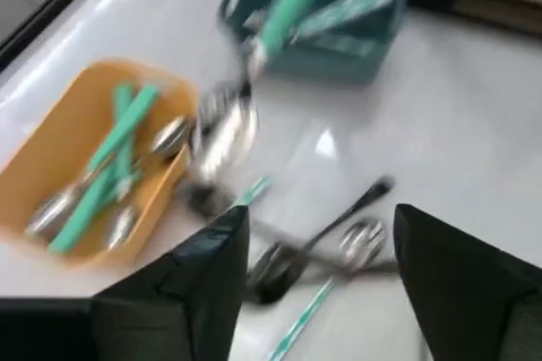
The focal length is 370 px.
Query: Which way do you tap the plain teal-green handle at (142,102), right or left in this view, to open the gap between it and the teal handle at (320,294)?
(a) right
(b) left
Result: (b)
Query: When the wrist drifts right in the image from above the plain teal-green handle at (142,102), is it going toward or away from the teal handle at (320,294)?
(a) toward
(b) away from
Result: (a)
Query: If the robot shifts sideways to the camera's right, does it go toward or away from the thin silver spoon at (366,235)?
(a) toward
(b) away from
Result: (a)
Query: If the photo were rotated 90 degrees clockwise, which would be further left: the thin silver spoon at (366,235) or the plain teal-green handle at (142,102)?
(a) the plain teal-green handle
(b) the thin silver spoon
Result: (b)
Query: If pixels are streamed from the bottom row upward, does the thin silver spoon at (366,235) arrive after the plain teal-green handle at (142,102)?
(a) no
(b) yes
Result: (a)
